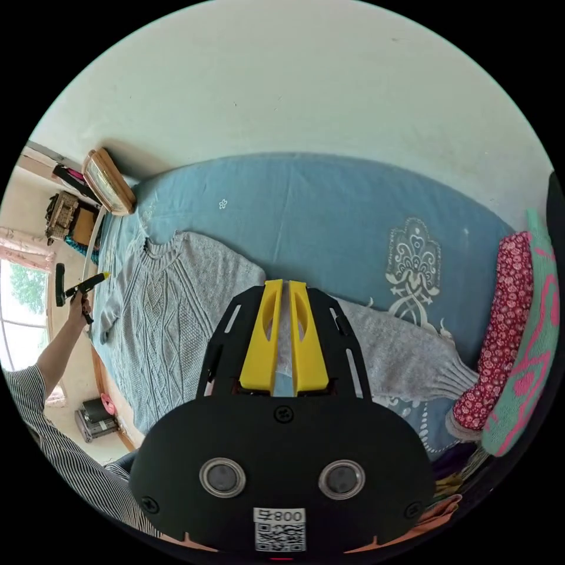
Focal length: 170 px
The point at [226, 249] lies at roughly 41.3 centimetres from the camera.
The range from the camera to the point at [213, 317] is 39.3 centimetres.
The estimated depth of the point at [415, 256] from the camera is 30.5 centimetres.
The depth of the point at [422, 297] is 29.4 centimetres.
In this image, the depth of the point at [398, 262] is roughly 31.5 centimetres.
